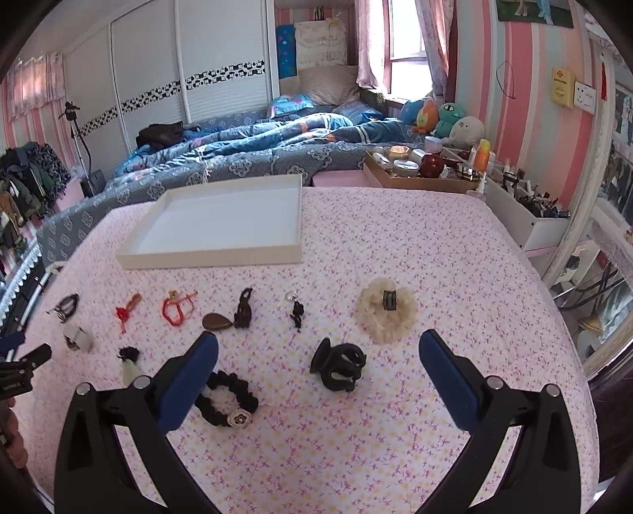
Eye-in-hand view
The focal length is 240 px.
The spot at pixel (156, 385) has a depth from the camera of 0.061 metres.
The spot at pixel (180, 168) has a depth from the camera of 0.807 metres.
In the real scene, the spot at pixel (156, 385) and the spot at pixel (180, 118) are separated by 3.010 metres, point to point.
The spot at pixel (247, 173) sits 0.772 metres from the camera.
